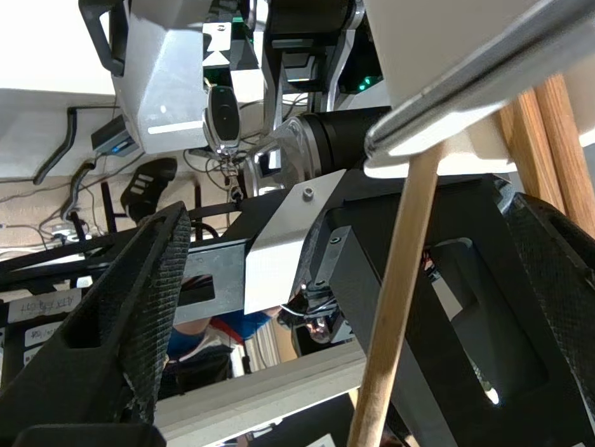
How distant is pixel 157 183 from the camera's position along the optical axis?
1380 mm

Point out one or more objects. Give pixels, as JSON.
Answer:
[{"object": "caddy", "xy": [453, 31]}]

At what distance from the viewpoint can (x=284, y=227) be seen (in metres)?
0.354

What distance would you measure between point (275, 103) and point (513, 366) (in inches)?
19.40

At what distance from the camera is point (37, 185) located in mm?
1264

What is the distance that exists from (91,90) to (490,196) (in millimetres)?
893

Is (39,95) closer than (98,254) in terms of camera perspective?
No

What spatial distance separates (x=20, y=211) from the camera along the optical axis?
1.413 meters

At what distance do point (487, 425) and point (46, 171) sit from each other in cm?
128.1

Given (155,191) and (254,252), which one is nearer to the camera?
(254,252)

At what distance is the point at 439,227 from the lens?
1.221ft

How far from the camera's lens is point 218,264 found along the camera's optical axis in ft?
1.164

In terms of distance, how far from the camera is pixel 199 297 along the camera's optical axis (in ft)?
1.339

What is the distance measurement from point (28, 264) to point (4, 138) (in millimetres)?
914

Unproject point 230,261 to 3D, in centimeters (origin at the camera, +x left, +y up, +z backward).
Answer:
(5.7, -3.3, -35.6)

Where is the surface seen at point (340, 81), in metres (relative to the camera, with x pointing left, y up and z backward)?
(-0.070, 0.235, -0.683)

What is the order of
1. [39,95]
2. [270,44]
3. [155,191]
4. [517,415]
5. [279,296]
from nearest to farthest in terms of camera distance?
[517,415] → [279,296] → [270,44] → [39,95] → [155,191]

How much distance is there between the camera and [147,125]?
0.670 meters
